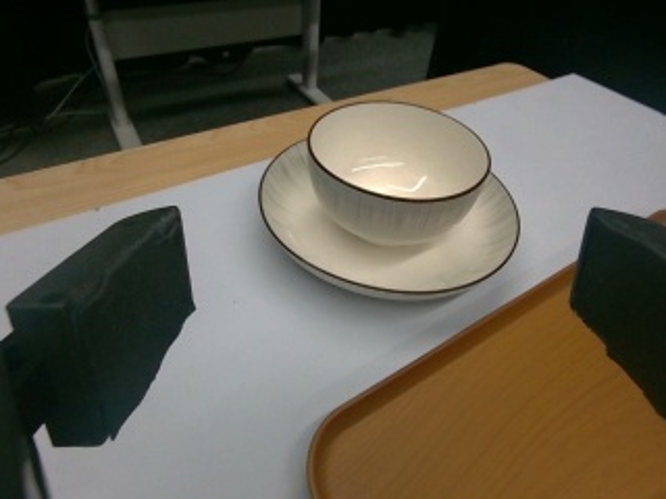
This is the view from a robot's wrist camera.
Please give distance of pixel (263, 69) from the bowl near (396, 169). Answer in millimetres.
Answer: roughly 2042 mm
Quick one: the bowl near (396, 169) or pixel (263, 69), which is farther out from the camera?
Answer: pixel (263, 69)
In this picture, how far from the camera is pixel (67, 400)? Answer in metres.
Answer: roughly 0.066 m
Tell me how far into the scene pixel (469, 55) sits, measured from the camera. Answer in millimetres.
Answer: roughly 1318 mm
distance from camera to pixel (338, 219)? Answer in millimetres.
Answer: roughly 281 mm
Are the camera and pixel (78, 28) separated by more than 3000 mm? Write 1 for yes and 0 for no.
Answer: 0
